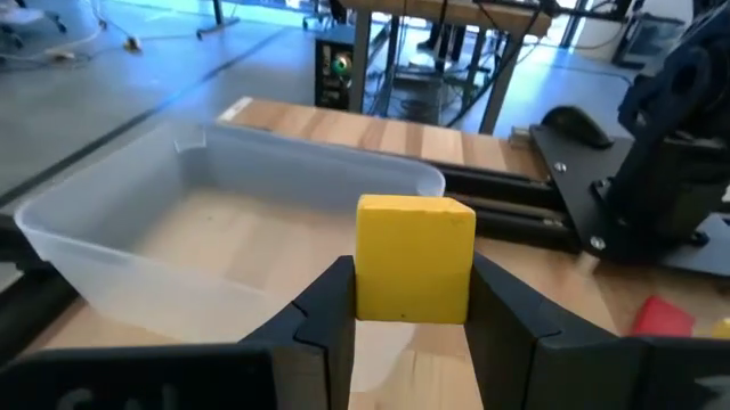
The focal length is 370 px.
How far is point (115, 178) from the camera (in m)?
0.213
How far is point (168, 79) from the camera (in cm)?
256.2
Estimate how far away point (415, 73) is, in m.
2.899
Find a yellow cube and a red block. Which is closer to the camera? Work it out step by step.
Yellow cube: at (414, 252), depth ~ 9.1 cm
Red block: at (663, 319), depth ~ 20.8 cm
Compare the depths: 9.1 < 20.8
Answer: yellow cube
